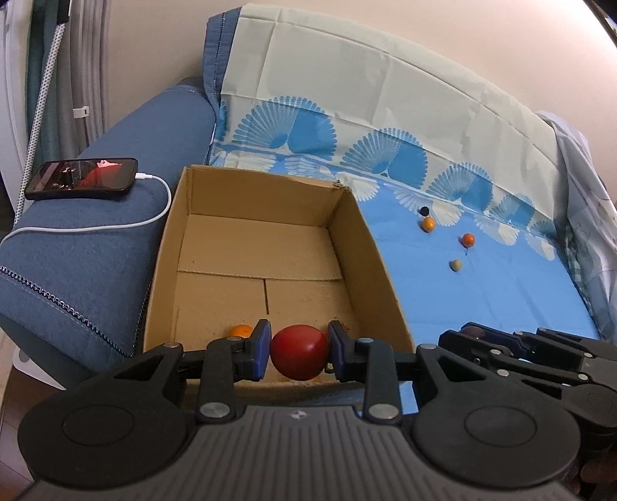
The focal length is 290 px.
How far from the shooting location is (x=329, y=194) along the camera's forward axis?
0.493 meters

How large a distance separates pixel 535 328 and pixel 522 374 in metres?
0.666

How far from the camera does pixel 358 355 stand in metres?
0.106

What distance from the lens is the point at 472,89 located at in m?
0.628

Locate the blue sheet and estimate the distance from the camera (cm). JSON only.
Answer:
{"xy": [482, 301], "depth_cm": 57.0}

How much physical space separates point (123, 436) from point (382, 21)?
0.967 m

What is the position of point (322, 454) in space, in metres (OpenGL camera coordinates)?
(0.004, -0.039, -0.047)

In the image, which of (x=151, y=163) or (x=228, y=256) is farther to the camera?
(x=228, y=256)

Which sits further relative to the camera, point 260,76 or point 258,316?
point 260,76

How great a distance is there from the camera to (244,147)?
0.706 m

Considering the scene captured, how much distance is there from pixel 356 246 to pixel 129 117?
492mm

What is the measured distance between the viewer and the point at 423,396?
0.078 meters

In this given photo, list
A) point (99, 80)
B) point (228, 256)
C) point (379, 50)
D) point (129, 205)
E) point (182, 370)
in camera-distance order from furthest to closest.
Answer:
1. point (99, 80)
2. point (379, 50)
3. point (228, 256)
4. point (129, 205)
5. point (182, 370)

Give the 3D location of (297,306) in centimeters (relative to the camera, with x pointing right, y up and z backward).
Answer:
(-0.5, -7.1, -41.9)

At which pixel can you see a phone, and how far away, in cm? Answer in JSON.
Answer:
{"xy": [81, 177], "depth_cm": 27.2}

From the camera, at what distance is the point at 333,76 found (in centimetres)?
61.6

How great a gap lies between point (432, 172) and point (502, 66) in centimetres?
53.6

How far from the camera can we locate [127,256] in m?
0.285

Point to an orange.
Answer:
(240, 330)

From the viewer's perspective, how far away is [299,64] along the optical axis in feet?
1.944

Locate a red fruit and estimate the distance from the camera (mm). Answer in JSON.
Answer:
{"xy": [299, 353], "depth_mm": 128}
